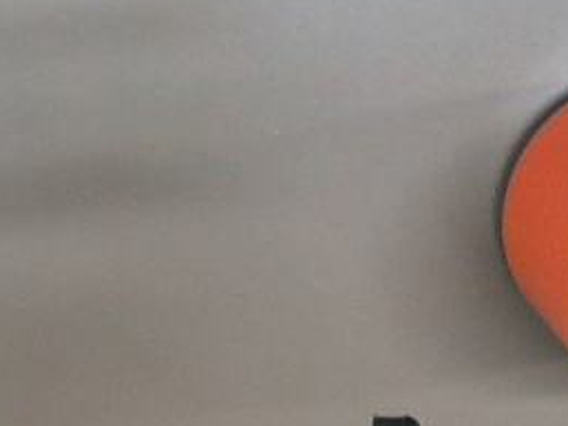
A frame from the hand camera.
In the real scene, the point at (303, 323) and the point at (54, 367) are separated by 176 millimeters, point to point.
From the point at (202, 135) to the point at (440, 27) it is 161 millimeters.
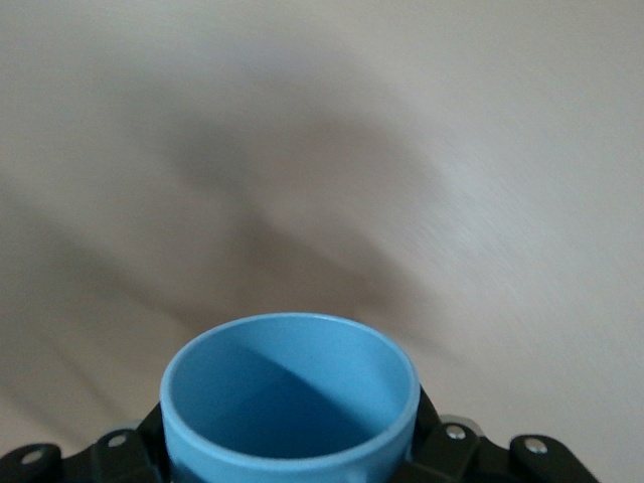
In the real scene, the point at (375, 21) and the point at (544, 272) are separated by 134 millimeters, point to point.
From the point at (393, 322) to the point at (114, 176) it is 154 millimeters.
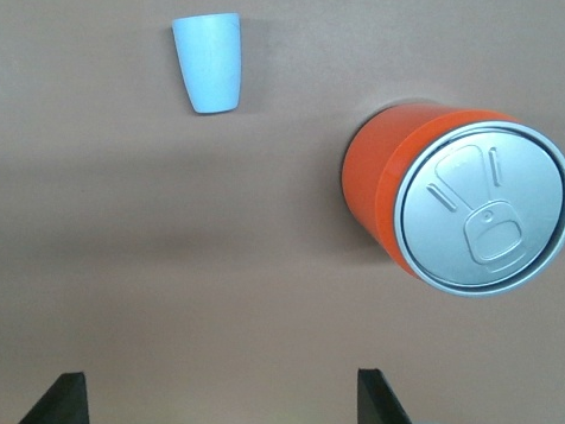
In the real scene, the point at (138, 191) and the point at (348, 173) are separated by 277 millimeters, point to point.
From the point at (397, 269) to the point at (74, 385) it is 563 millimeters.
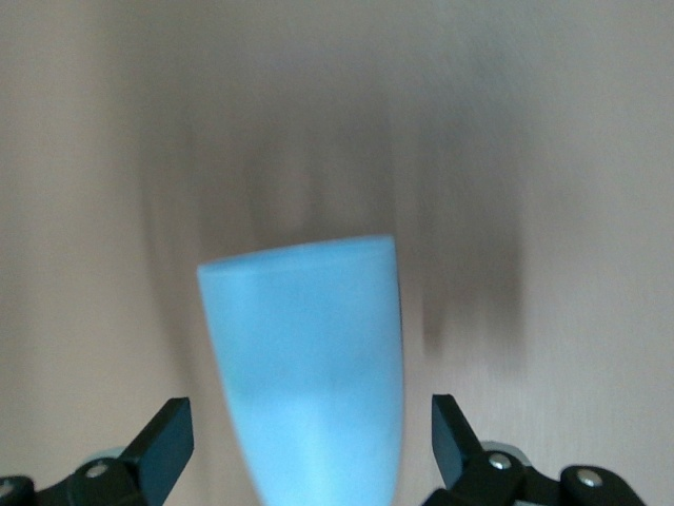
In the real scene, the point at (435, 289) and the point at (190, 433) are separated by 114 millimeters, point to point.
From the point at (285, 470) to the point at (472, 154) it is 151 millimeters.
